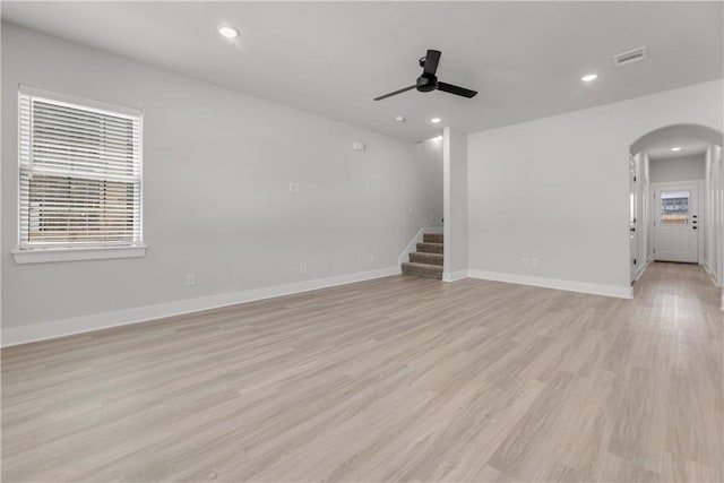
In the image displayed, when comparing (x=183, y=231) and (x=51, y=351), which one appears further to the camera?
(x=183, y=231)

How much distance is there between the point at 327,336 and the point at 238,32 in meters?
2.94

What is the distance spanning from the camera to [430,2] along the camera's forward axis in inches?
97.9

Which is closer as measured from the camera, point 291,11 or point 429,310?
point 291,11

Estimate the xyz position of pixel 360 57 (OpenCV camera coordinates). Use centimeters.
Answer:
(-2, -193, 328)

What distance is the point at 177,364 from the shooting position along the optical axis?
7.85 ft

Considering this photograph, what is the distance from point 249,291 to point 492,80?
4.16 meters

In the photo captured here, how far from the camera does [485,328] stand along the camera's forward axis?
3201 millimetres

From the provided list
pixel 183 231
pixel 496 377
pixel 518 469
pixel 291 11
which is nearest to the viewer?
pixel 518 469

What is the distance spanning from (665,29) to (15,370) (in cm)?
600

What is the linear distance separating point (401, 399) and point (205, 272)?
3054mm

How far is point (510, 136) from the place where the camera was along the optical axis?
221 inches

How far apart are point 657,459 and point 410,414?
1.12 meters

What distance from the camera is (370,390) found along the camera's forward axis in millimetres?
2010

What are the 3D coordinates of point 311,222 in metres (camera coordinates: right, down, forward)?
(-0.81, -0.31, 5.06)

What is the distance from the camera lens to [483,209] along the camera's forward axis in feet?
19.8

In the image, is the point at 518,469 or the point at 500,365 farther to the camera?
the point at 500,365

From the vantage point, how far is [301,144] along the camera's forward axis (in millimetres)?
4891

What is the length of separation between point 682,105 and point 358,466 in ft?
18.4

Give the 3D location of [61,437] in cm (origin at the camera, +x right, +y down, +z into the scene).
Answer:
(-151, 98, 157)

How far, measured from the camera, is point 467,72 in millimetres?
3604

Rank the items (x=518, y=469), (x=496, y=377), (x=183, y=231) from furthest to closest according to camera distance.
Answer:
(x=183, y=231) > (x=496, y=377) > (x=518, y=469)

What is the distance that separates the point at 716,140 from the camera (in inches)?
166
